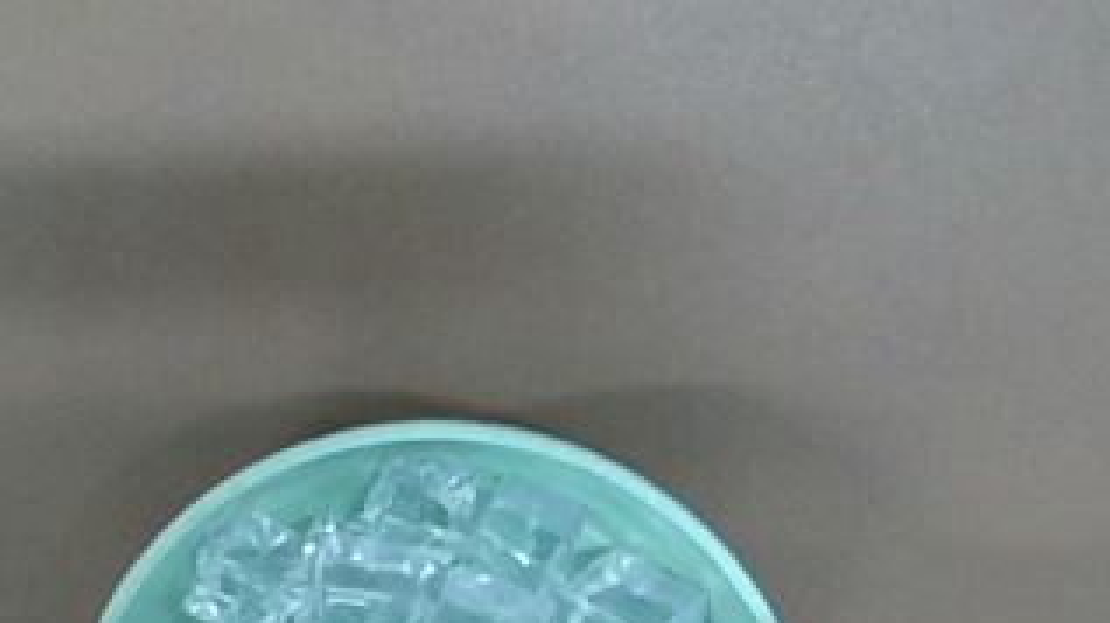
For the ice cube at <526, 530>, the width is 19 millimeters.
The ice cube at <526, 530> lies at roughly 265 millimeters from the camera.
